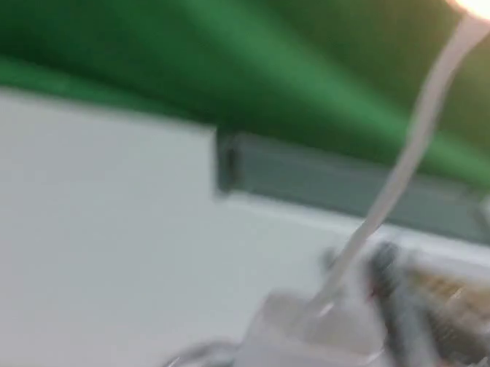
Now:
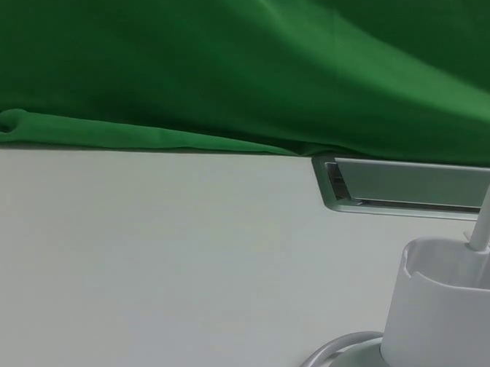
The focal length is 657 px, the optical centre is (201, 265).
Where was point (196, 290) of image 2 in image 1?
[80, 276]
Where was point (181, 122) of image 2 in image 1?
[92, 71]
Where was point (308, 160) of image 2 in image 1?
[210, 133]
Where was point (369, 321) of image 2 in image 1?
[231, 327]
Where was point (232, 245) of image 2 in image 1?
[122, 227]
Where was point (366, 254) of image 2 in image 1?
[243, 252]
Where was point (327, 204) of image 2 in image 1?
[217, 188]
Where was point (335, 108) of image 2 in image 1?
[243, 88]
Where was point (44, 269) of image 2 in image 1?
out of view
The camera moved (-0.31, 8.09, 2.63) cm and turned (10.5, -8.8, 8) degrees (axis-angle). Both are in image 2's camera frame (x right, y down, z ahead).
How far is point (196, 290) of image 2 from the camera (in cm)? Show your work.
In image 1: (80, 276)
Lens distortion: small
Without the rotation = (80, 276) rotated by (-10.5, 8.8, -8) degrees = (192, 407)
Shift in y = 407 - 290 = 117 px
Pixels from centre = 407 - 265 = 142 px
Depth = (focal length × move down - pixels from centre × move ahead) / shift = (657 × 8.09 - 142 × 2.63) / 117 = (5315.13 - 373.46) / 117 = 4941.67 / 117 = 42.2 cm
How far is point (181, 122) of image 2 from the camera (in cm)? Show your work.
In image 1: (92, 71)
Lens distortion: small
Without the rotation = (92, 71) rotated by (-10.5, 8.8, -8) degrees = (179, 207)
Shift in y = 207 - 122 = 85 px
Pixels from centre = 207 - 265 = -58 px
Depth = (focal length × move down - pixels from centre × move ahead) / shift = (657 × 8.09 - (-58) × 2.63) / 85 = (5315.13 - (-152.54)) / 85 = 5467.67 / 85 = 64.3 cm
